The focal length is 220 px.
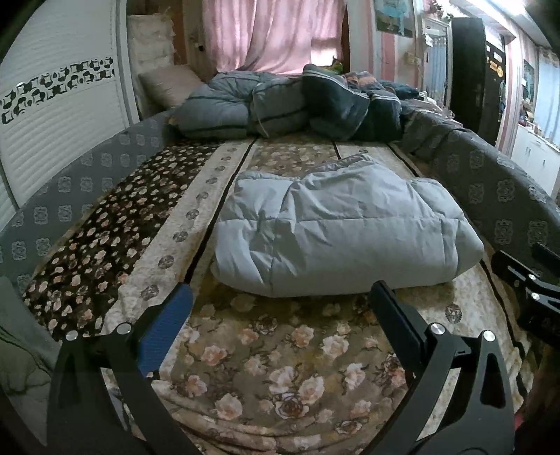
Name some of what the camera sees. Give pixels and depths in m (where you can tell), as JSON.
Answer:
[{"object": "floral bedspread", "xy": [265, 353], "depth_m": 0.299}, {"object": "pale blue padded coat", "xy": [335, 227], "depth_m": 0.338}, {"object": "white wardrobe", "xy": [52, 105]}]

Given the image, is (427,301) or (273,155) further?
(273,155)

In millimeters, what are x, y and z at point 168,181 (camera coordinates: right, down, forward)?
(-476, -183, 823)

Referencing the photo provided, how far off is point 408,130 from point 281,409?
1205 millimetres

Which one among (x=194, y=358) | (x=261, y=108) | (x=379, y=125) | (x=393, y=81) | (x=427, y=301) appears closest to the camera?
(x=194, y=358)

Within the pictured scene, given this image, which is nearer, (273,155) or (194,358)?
(194,358)

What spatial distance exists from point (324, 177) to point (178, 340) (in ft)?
1.352

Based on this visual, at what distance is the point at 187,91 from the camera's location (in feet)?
4.647

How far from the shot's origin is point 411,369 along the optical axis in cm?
6.0

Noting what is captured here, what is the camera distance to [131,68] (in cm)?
103.1

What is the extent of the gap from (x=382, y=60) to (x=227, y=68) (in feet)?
4.962

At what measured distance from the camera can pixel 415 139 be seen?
2.737ft

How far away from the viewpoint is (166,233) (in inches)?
22.08

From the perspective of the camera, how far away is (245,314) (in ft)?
1.178

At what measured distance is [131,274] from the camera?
43.6cm

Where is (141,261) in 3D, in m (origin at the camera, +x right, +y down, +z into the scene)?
(-0.360, 0.098, 0.472)

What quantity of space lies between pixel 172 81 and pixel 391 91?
1.686 m

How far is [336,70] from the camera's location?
1.642 meters
